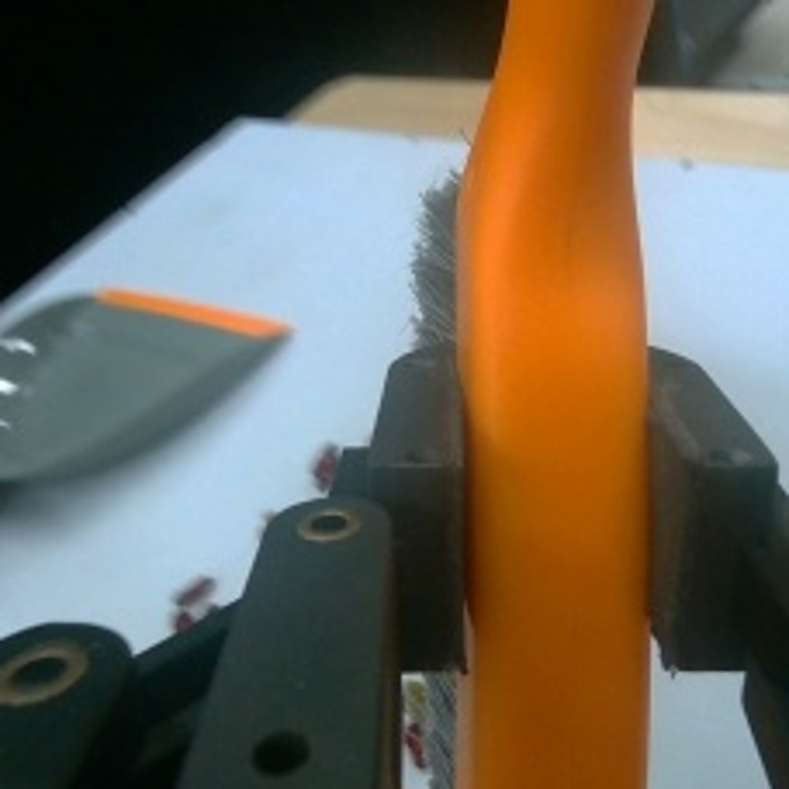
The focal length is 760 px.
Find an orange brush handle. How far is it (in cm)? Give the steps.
Location: (551, 320)
Endpoints: (470, 414), (647, 415)
Apparent size = √((647 - 470)² + (415 - 414)²) = 177 px
Real size ≈ 2.0 cm
Depth = focal length × real size / apparent size = 760 × 2.0 / 177 = 8.6 cm
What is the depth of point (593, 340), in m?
0.083
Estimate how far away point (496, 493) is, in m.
0.085
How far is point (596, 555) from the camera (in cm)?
8.4
